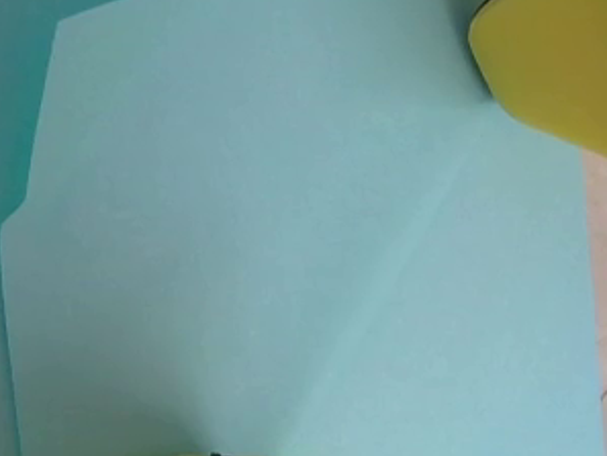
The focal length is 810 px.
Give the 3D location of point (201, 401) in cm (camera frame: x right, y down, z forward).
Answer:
(-1.2, 2.0, 9.4)

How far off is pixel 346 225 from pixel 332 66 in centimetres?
2.0

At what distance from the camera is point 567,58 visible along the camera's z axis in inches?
3.66

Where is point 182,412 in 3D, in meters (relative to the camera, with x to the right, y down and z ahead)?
(-0.014, 0.021, 0.093)

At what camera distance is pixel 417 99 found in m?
0.11

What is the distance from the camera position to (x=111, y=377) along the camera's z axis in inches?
3.42

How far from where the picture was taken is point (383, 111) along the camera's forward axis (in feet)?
0.34

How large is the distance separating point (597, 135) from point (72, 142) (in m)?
0.06

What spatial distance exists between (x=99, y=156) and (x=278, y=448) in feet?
0.14

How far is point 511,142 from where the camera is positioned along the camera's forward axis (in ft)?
0.39

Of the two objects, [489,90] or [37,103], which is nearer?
[37,103]

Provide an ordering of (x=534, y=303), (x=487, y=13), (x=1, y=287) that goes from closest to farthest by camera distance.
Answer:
1. (x=1, y=287)
2. (x=487, y=13)
3. (x=534, y=303)

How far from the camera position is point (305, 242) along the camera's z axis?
0.328 feet

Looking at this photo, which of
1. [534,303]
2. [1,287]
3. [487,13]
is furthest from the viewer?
[534,303]

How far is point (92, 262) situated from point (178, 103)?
0.02m

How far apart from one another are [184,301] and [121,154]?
0.02 metres

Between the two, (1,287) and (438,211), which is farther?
(438,211)

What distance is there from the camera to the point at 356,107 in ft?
0.33

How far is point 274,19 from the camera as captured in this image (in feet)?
0.31

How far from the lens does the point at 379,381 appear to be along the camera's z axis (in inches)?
4.31

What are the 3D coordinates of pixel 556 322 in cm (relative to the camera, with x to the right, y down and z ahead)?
(3.8, 1.4, 12.8)

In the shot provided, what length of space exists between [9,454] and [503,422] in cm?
7.4
